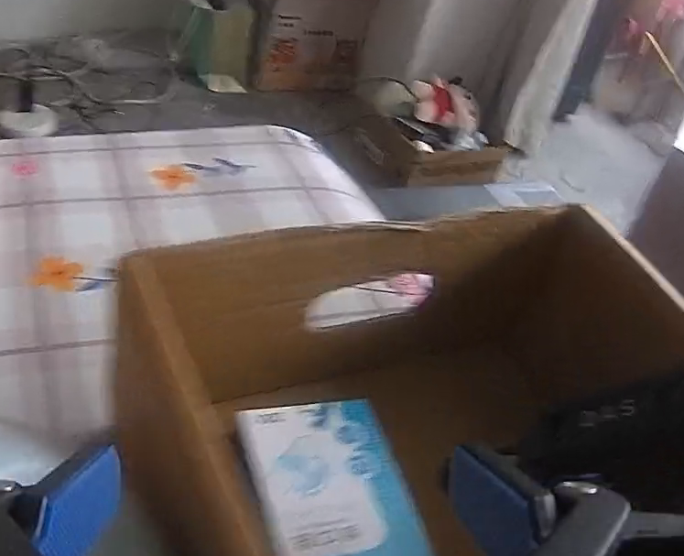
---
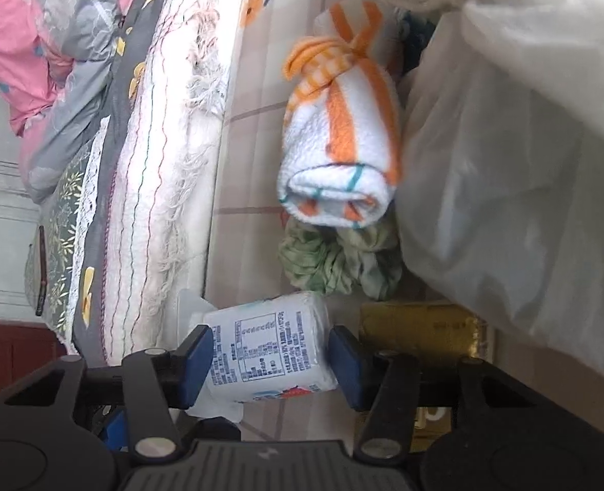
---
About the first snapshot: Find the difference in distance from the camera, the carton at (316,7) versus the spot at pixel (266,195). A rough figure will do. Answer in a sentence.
I'd say 108 cm.
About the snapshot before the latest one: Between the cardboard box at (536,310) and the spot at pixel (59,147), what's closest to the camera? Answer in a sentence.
It's the cardboard box at (536,310).
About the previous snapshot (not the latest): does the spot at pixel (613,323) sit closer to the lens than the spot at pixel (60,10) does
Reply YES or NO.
YES
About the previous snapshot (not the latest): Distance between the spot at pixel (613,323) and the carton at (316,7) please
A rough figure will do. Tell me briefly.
About 142 cm apart.
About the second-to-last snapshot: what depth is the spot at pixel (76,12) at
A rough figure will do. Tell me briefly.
Roughly 168 cm.
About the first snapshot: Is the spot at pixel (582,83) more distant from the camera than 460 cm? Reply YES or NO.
NO
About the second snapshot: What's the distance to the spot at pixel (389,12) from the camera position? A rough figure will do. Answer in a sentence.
Its depth is about 15 cm.
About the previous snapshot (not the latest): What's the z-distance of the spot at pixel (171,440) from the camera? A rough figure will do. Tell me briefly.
Somewhere near 22 cm.
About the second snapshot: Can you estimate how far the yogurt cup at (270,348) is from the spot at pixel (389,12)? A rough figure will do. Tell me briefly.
Looks like 16 cm.
